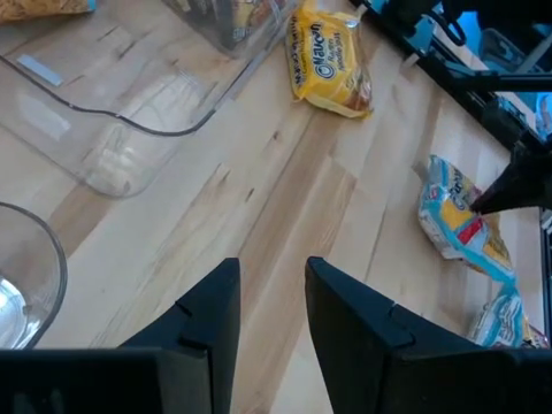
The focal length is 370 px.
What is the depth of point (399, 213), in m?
0.420
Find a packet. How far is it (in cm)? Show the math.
Pixel: (330, 78)
Opposite edges: (288, 65), (361, 55)
Size in the image = √((361 - 288)² + (65 - 55)²) = 74 px
Actual size ≈ 8.4 cm
Distance from the camera = focal length × actual size / size in the image = 370 × 8.4 / 74 = 42.0 cm
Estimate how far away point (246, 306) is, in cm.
28.7
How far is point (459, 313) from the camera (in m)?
0.401
